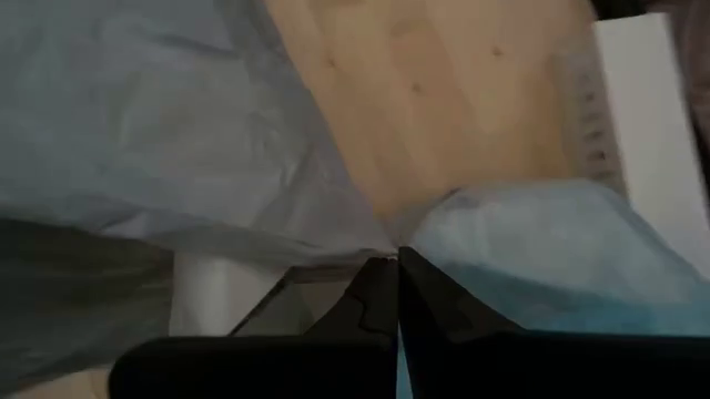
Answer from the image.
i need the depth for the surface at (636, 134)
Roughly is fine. 235mm
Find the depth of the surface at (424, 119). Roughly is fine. 281mm
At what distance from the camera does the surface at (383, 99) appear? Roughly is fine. 281mm
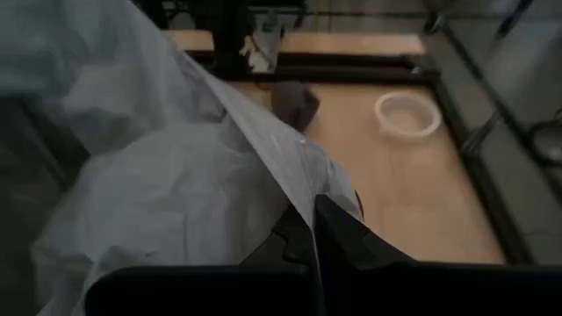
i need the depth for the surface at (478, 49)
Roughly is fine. 2005mm
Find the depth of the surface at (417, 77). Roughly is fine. 501mm
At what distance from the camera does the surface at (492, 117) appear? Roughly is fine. 409mm
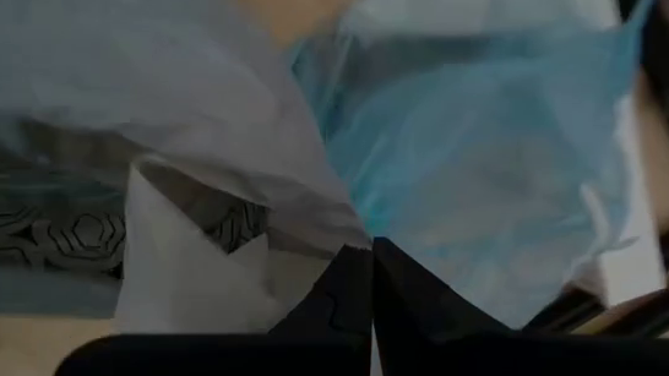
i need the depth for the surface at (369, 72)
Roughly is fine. 249mm
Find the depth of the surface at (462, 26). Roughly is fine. 244mm
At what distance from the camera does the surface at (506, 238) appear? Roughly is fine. 246mm
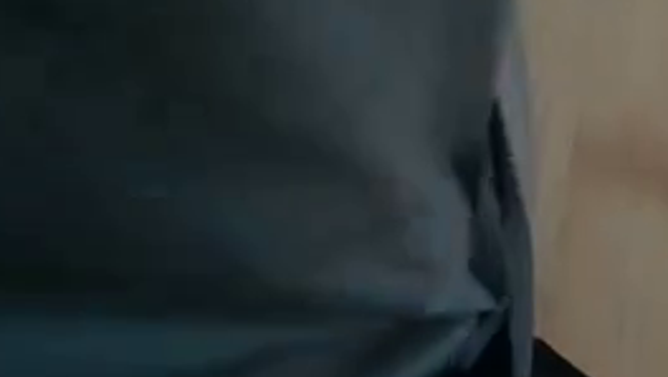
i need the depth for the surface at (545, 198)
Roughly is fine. 255mm
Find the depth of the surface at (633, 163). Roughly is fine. 258mm
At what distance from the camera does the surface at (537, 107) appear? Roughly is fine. 270mm
